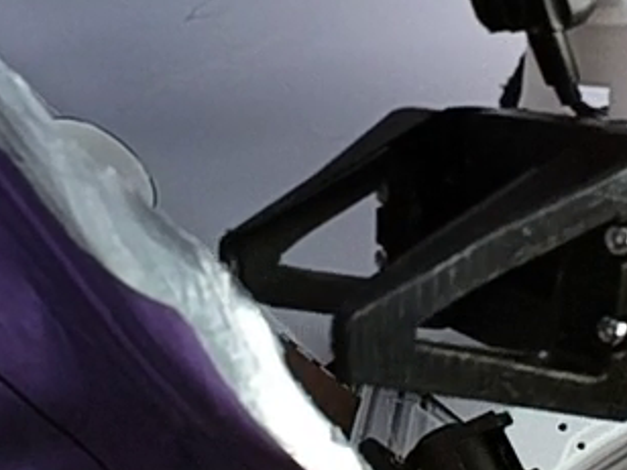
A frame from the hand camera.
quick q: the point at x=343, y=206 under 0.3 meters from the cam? yes
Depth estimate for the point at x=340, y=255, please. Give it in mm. 651 millimeters
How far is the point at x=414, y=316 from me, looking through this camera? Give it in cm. 12.1 centimeters
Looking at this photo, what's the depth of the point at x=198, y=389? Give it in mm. 96 millimeters
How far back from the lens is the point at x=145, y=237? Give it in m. 0.097 meters
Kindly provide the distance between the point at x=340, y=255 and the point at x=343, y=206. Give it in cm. 47.5 centimeters
